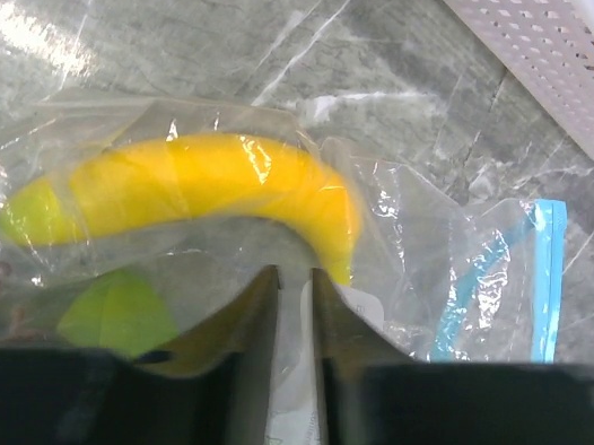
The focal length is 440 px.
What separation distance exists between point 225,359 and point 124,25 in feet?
0.515

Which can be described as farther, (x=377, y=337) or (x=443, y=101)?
(x=443, y=101)

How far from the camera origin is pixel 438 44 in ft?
0.846

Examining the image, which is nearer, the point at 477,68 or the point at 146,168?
the point at 146,168

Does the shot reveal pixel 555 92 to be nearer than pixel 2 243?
No

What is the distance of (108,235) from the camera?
0.188m

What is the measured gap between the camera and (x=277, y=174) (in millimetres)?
198

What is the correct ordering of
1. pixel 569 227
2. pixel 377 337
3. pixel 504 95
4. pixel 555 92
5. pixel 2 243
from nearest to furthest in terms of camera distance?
1. pixel 377 337
2. pixel 2 243
3. pixel 555 92
4. pixel 504 95
5. pixel 569 227

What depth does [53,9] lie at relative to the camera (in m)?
0.167

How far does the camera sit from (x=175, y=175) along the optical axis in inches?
7.25

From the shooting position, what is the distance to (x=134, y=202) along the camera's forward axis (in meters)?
0.184

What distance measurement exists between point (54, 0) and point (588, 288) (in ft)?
1.491

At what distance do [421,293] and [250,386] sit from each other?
0.225 metres

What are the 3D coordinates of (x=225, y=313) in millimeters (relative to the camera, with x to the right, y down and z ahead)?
(-16, 21, 101)

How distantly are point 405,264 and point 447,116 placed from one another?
0.316 ft

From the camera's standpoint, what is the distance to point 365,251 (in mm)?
261

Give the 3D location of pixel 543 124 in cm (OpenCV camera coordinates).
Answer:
(18.3, -7.3, 32.0)

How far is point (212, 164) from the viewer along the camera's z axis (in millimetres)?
188

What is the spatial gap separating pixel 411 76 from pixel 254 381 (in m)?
0.214

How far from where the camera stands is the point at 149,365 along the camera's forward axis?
7.0 cm

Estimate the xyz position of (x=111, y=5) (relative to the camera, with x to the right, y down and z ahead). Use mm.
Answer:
(-73, -86, 175)

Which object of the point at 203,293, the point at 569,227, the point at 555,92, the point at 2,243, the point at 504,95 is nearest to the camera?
the point at 2,243

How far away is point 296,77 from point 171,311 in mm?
128
